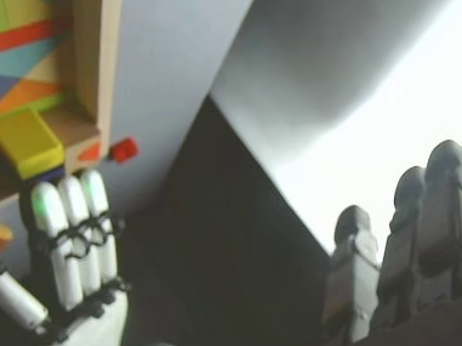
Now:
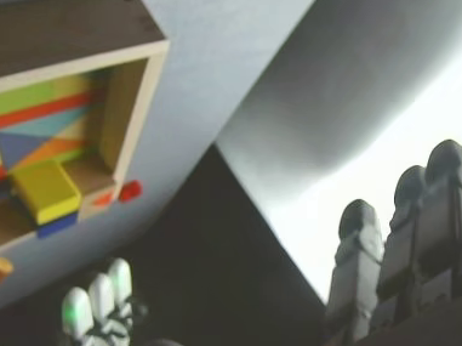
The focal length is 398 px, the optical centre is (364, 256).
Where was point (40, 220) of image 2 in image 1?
[23, 174]
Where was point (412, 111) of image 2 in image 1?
[420, 44]
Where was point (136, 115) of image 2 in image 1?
[106, 44]
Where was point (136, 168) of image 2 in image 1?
[125, 120]
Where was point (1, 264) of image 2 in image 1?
[0, 231]
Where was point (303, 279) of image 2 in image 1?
[315, 240]
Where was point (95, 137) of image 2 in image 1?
[71, 80]
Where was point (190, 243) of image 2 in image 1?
[198, 208]
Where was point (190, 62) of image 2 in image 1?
out of view
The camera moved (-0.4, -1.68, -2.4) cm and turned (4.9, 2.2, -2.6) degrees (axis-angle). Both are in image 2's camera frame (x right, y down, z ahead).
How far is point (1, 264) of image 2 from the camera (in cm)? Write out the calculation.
Same point in image 1: (0, 231)
Lens distortion: small
With the camera's turn undone = (0, 231) rotated by (-4.9, -2.2, 2.6) degrees = (-27, 247)
Parallax in x = -27 - 1 = -28 px
Pixels from centre = -27 - 364 = -391 px
Depth = (focal length × move right - pixels from centre × move ahead) / parallax = (398 × (-0.4) - (-391) × (-2.4)) / (-28) = (-159.2 - 938.4) / (-28) = -1097.6 / (-28) = 39.2 cm
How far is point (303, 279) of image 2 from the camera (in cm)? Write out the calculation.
Same point in image 1: (315, 240)
Lens distortion: small
With the camera's turn undone = (315, 240) rotated by (-4.9, -2.2, 2.6) degrees = (299, 271)
Parallax in y = 271 - 279 = -8 px, too small to triangulate
Depth ≈ 78.2 cm
